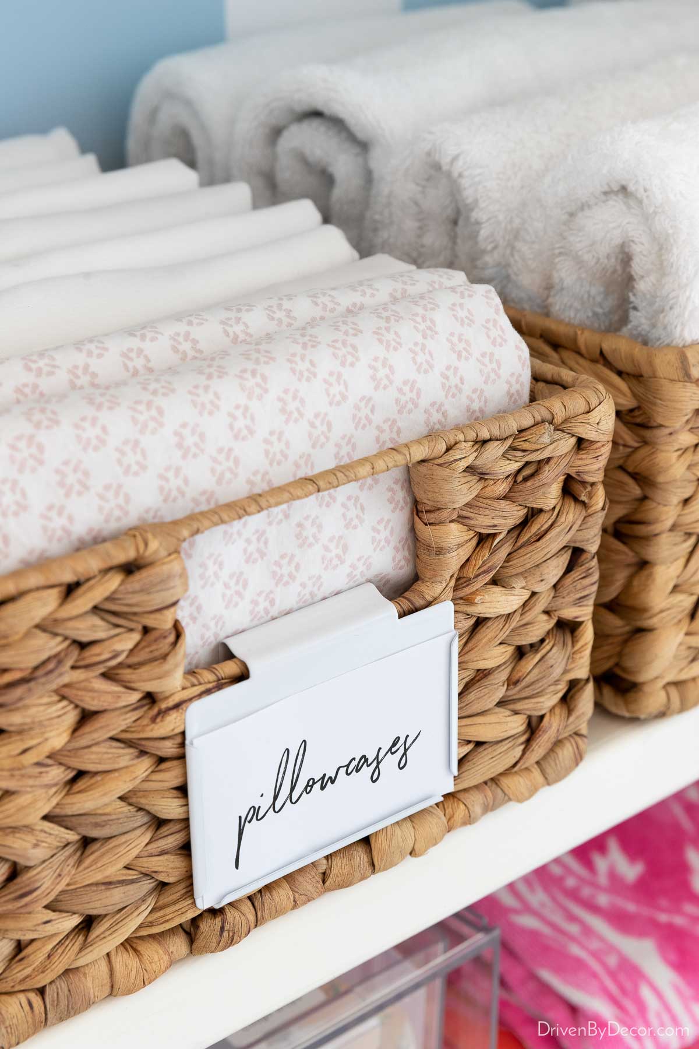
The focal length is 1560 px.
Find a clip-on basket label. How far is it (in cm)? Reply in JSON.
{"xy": [321, 738], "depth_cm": 40.2}
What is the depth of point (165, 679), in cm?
37.3
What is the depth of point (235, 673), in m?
0.387
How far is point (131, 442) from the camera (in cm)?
37.2
